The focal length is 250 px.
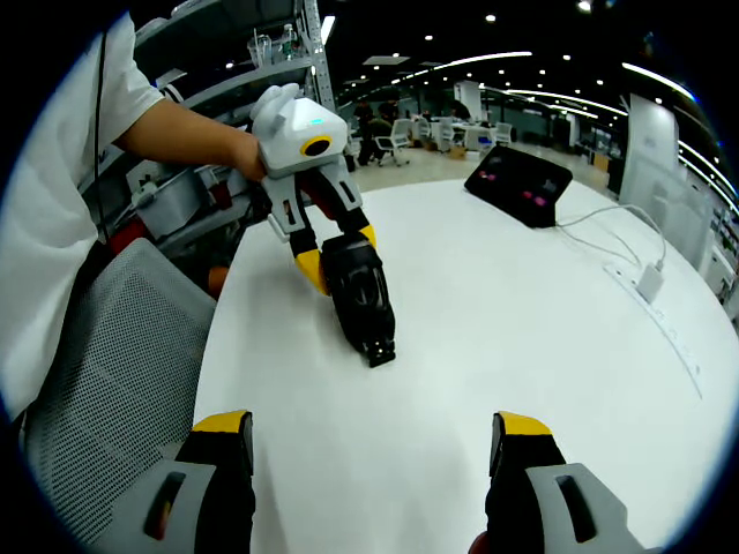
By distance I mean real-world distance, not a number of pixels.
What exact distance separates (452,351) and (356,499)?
5.67 inches

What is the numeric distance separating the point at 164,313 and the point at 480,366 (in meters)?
0.369

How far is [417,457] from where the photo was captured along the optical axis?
137 millimetres

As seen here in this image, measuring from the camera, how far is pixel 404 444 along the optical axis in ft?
0.480

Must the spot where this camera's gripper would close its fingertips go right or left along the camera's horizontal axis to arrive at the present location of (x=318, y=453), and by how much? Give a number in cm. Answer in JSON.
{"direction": "left", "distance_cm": 4.3}

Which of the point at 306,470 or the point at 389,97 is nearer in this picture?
the point at 306,470

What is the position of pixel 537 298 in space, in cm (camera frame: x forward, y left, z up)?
(22.9, -18.5, -0.6)

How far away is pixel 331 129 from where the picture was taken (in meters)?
0.177

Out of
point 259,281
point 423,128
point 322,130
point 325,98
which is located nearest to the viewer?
point 322,130

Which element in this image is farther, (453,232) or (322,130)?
(453,232)

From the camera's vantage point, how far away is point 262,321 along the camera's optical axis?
273 millimetres

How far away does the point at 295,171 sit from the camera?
21.7 centimetres

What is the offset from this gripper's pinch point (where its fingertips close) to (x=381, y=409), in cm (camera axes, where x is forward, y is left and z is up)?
(4.7, -0.3, -2.7)

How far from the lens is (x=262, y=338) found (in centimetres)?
25.1

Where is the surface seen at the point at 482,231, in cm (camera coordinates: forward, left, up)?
(36.1, -17.8, 10.1)

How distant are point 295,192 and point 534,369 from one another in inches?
11.07

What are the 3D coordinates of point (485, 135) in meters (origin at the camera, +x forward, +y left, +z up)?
(3.455, -2.078, 2.896)

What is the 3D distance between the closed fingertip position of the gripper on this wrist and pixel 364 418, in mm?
54

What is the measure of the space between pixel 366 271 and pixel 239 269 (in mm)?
294

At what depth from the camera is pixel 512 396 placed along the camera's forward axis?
0.513ft

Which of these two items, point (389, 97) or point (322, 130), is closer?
point (322, 130)

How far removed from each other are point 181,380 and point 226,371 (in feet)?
0.262

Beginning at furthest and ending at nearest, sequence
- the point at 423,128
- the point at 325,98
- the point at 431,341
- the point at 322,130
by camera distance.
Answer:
the point at 423,128, the point at 325,98, the point at 431,341, the point at 322,130

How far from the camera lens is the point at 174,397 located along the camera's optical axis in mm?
193

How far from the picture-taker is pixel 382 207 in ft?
1.598

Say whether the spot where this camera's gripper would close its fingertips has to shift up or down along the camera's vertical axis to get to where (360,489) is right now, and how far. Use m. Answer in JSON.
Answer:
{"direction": "down", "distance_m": 0.068}

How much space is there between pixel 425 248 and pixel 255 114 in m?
0.276
